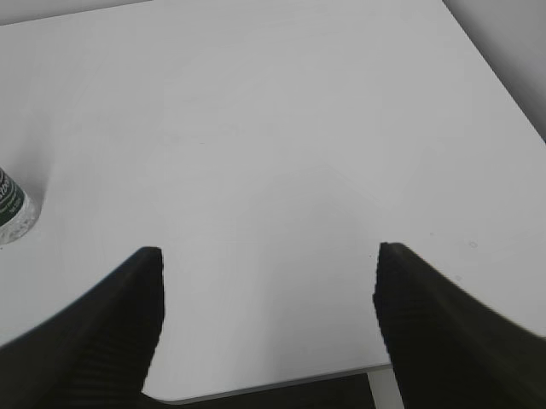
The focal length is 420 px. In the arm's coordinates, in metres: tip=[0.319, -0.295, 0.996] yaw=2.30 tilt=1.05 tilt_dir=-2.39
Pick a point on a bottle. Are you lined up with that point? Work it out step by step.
Bottle: pixel (18, 206)
Where the gripper would land if lowered vertically: (280, 405)
Offset right in the picture ≈ -0.240 m
Offset up in the picture ≈ 0.173 m
Picture right, in the arm's axes = (cos(yaw), sin(yaw)) = (cos(2.30), sin(2.30)) = (-0.666, 0.746)
Picture up, in the arm's axes = (-sin(yaw), cos(yaw)) = (-0.746, -0.666)
Move = offset right × picture right + offset up × picture up = -0.240 × (-0.666, 0.746) + 0.173 × (-0.746, -0.666) = (0.031, -0.294) m
New position = tip + move = (0.319, -0.295) + (0.031, -0.294) = (0.350, -0.589) m
Distance to move = √(0.031² + (-0.294)²) = 0.296 m
Lined up (within 0.02 m)? 0.296 ≥ 0.02, so no
